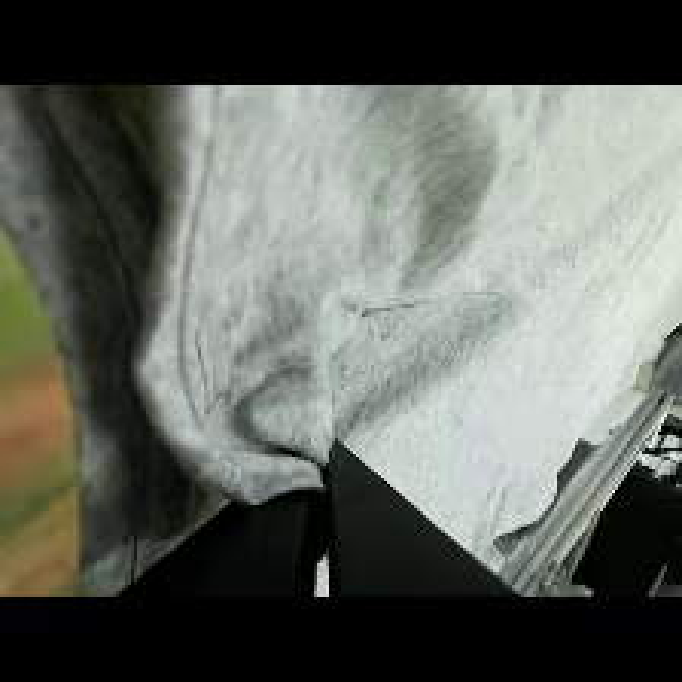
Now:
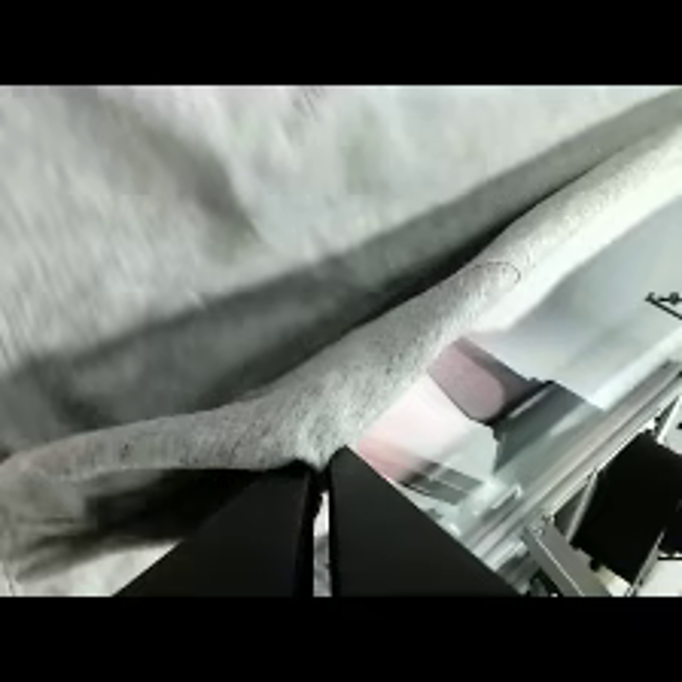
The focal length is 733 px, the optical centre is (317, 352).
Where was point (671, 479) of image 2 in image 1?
[670, 521]
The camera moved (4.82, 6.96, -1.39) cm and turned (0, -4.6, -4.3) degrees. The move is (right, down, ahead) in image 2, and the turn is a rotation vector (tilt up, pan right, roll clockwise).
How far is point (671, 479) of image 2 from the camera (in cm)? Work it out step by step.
Same point in image 1: (670, 521)
Lens distortion: small
Corrected for the turn = (670, 521) rotated by (0, 4.6, 4.3) degrees = (731, 558)
Disparity in y = 558 - 479 = 79 px
Pixels from centre = 558 - 352 = 206 px
Depth = (focal length × move down - pixels from centre × move ahead) / disparity = (733 × 6.96 - 206 × (-1.39)) / 79 = (5101.68 - (-286.34)) / 79 = 5388.02 / 79 = 68.2 cm
